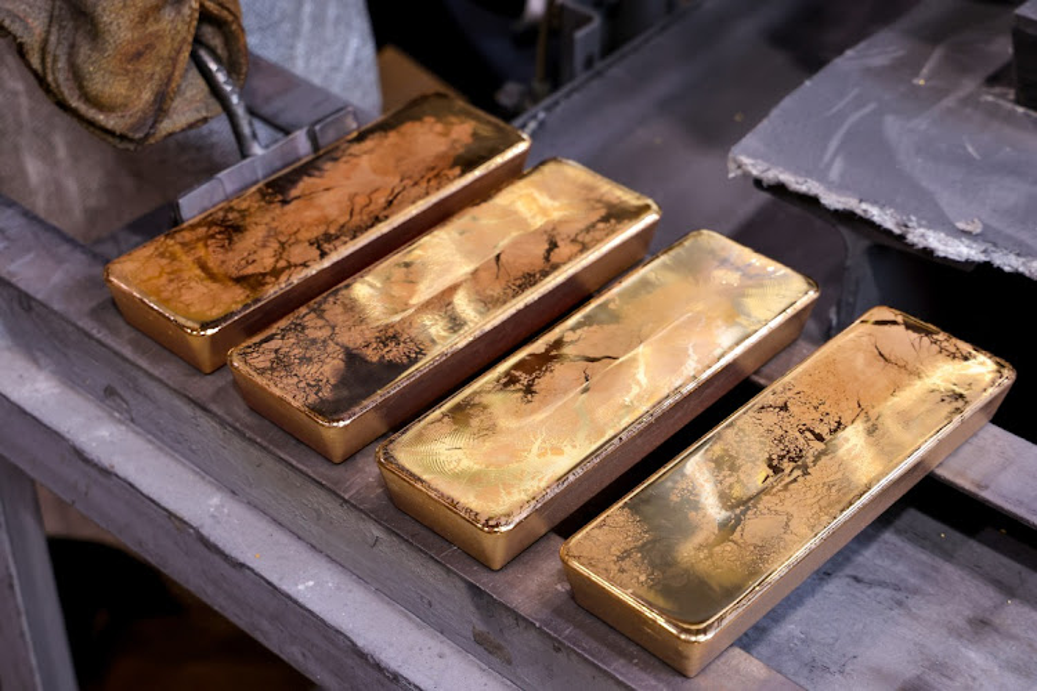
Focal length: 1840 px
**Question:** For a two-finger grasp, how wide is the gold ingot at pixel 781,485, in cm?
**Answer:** 7.6 cm

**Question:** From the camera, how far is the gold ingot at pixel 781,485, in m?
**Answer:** 0.846 m

